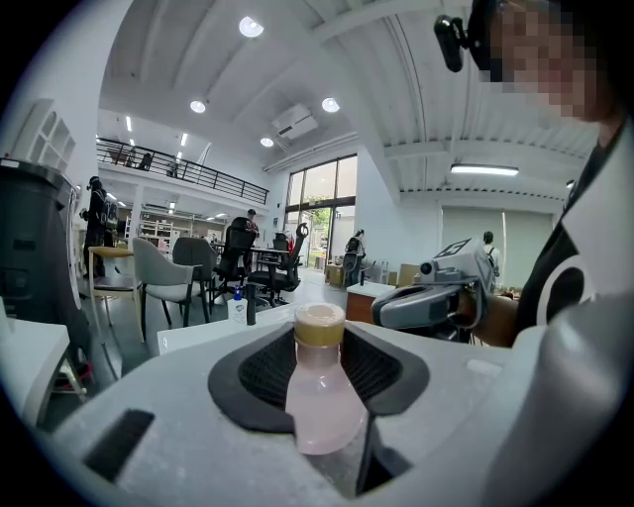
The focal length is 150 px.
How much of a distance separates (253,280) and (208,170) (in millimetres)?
5950

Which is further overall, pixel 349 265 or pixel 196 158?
pixel 196 158

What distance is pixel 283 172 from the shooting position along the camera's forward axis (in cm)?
673.0

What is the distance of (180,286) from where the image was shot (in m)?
0.787

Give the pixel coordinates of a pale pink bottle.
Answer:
(319,394)

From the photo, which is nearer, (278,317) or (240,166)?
(278,317)

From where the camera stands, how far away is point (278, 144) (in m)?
5.349

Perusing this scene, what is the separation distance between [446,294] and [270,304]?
1.860m

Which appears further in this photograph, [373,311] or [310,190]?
[310,190]

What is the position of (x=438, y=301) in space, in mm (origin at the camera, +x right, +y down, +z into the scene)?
(122, 51, 122)

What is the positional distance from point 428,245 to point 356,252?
1940mm

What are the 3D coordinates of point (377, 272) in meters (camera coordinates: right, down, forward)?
(1.542, 0.561, 3.617)

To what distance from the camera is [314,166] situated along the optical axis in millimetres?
5929

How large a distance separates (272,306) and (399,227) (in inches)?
143.18

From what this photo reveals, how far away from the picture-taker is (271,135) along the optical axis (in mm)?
5137

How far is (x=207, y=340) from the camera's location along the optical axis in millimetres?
388

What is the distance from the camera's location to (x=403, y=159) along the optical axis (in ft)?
7.499

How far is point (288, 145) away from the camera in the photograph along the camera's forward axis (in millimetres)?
5623
